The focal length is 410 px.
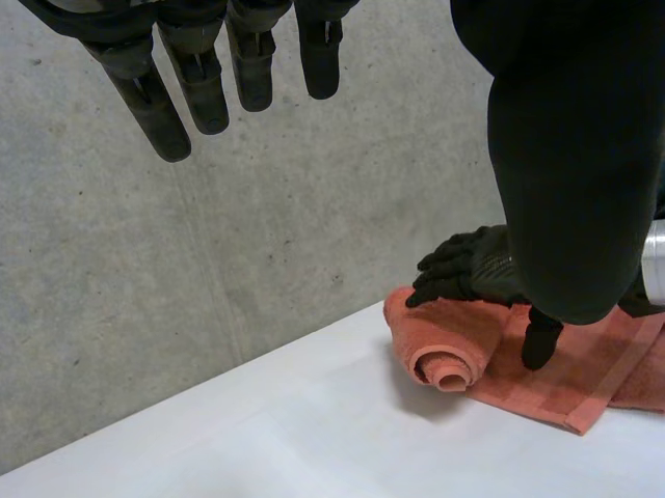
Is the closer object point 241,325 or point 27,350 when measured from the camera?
point 27,350

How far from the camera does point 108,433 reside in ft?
1.778

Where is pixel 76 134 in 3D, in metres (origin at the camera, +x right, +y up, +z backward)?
(-0.343, 0.158, -0.540)

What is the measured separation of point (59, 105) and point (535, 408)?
2.175 feet

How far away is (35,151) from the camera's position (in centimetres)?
51.8

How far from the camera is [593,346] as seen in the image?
0.449m

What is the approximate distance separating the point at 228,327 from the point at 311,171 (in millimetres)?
301

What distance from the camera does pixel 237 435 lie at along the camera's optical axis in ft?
1.498

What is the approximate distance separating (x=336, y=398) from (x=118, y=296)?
337 mm

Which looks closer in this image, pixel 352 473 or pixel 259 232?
pixel 352 473

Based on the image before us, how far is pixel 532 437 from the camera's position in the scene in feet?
1.105

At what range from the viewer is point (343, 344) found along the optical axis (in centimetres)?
63.1

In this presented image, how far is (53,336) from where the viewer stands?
1.743 feet

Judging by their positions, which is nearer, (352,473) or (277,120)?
(352,473)

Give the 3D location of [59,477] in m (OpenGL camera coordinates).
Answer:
(-0.315, -0.260, -0.465)

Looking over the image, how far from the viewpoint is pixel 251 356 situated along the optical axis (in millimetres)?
672

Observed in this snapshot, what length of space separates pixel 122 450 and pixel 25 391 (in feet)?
0.509

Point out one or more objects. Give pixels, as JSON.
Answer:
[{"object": "orange towel", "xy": [444, 357]}]
